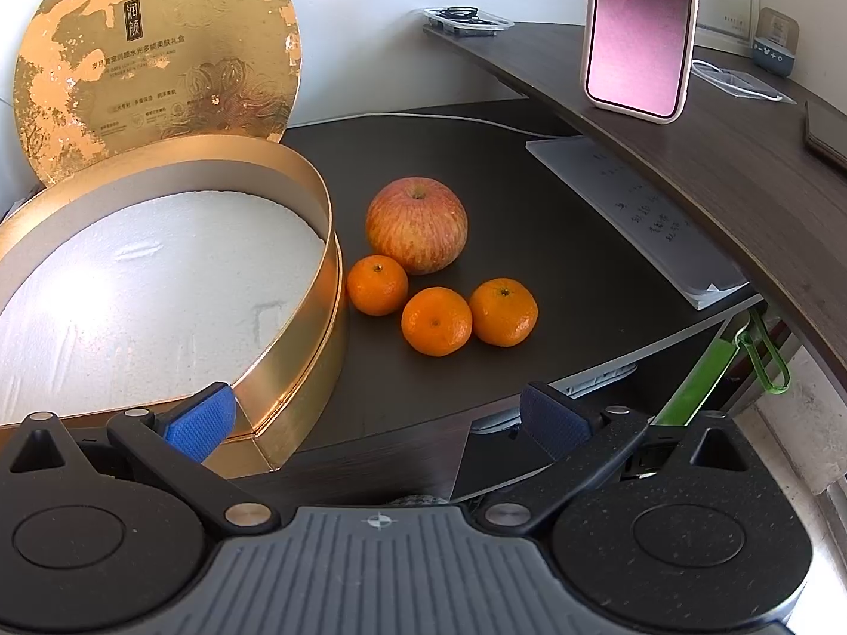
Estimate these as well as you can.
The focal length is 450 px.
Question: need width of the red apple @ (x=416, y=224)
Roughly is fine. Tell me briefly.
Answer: That'd be about 0.08 m.

